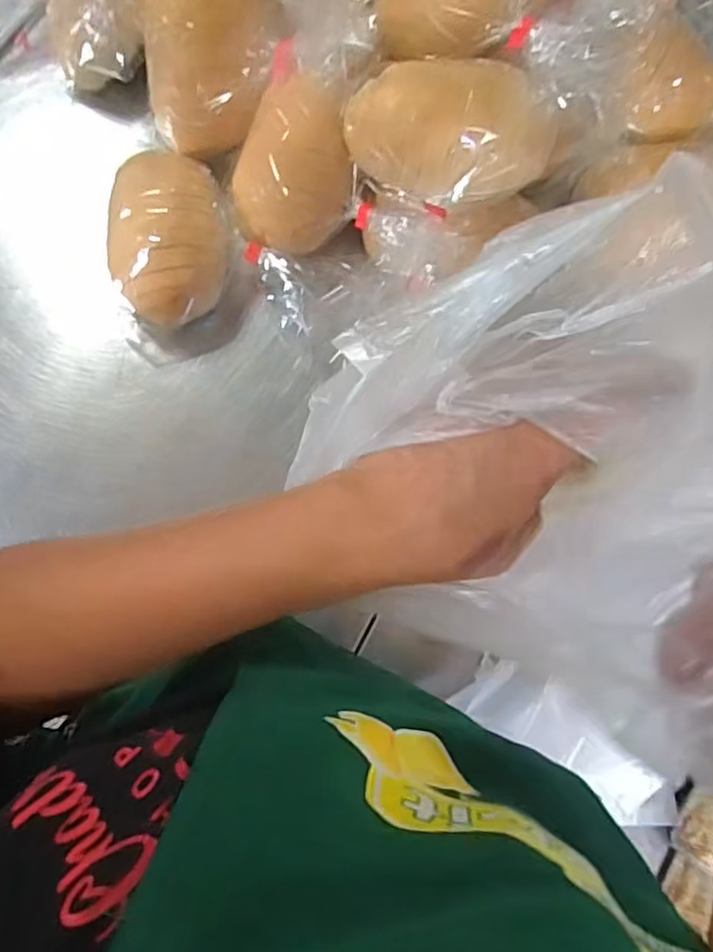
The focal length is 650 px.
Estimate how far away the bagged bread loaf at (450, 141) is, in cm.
39.4
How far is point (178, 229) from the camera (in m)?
0.43
